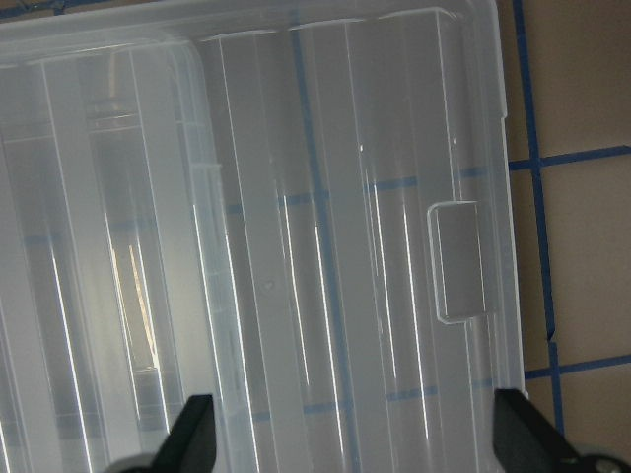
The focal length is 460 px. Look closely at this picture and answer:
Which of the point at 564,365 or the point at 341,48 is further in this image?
the point at 564,365

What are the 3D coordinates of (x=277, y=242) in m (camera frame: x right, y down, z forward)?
(-0.044, 0.007, 0.503)

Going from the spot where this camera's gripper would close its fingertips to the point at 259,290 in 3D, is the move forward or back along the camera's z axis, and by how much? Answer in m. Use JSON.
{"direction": "forward", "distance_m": 0.347}

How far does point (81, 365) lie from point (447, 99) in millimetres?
489

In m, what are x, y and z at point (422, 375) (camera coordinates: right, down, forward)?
(0.120, 0.159, 0.523)

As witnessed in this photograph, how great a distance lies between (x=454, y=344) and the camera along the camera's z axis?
0.52 metres

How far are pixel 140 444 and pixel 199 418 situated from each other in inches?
17.61

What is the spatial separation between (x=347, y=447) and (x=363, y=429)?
0.03 metres

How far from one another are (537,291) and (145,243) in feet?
1.42

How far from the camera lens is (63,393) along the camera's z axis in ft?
1.64

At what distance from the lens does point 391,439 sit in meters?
0.53

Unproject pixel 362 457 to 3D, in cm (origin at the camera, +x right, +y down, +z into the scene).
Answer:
(5.2, 25.7, 53.2)

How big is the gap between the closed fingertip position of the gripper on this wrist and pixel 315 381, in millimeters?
376

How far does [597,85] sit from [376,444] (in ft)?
1.54

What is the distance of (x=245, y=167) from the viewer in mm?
493

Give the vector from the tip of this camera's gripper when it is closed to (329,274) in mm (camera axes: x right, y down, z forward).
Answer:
(2, -16, 348)

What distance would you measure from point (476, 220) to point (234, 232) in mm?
267

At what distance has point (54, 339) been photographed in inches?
19.42

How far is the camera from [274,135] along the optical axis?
0.49 meters

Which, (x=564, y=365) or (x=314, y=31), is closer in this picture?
(x=314, y=31)

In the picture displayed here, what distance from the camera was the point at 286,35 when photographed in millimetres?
480

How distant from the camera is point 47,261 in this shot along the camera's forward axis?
482 millimetres

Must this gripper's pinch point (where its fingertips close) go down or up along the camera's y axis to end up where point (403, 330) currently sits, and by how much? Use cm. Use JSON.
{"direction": "down", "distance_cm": 4.9}

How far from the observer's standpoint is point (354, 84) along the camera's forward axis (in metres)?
0.49
